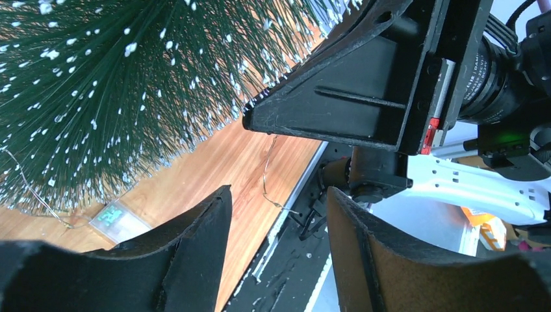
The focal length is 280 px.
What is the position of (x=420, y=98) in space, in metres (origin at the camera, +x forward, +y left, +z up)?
(0.142, -0.071, 0.031)

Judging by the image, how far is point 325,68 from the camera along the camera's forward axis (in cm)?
13.3

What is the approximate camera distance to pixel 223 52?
4.32 inches

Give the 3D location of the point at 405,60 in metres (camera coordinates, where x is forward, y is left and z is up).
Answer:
(0.144, -0.064, 0.051)

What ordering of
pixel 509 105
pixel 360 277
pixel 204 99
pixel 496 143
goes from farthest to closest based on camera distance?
pixel 496 143 → pixel 509 105 → pixel 204 99 → pixel 360 277

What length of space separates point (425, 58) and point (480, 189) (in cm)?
30.9

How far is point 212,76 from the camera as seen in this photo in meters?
0.12

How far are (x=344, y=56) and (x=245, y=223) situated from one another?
30.7 cm

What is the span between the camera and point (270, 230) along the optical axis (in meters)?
0.42

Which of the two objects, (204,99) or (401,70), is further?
(401,70)

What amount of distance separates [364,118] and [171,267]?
0.12 m

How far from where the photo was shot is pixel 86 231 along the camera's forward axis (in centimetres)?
29.0

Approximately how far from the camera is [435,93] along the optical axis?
5.41 inches

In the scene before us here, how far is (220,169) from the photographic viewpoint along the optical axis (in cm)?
38.6

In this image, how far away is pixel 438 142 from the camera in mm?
146

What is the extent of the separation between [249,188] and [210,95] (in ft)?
0.97

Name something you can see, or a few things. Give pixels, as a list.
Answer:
- thin wire (265, 169)

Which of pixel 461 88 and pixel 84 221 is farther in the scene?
pixel 84 221
